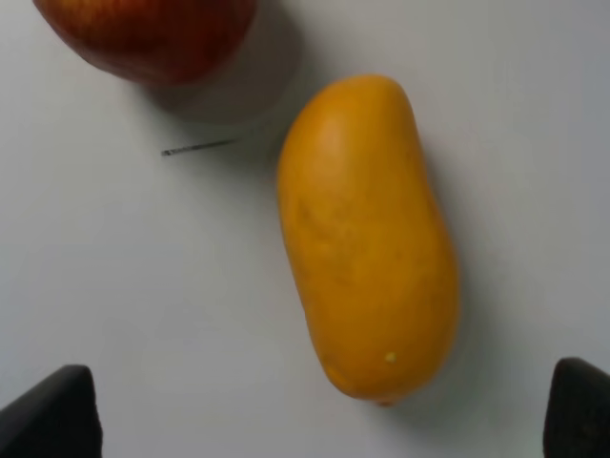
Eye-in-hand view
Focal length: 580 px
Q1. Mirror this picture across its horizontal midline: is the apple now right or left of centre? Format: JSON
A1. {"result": "left"}

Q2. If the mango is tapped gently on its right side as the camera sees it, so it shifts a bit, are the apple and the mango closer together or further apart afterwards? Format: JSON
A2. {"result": "closer together"}

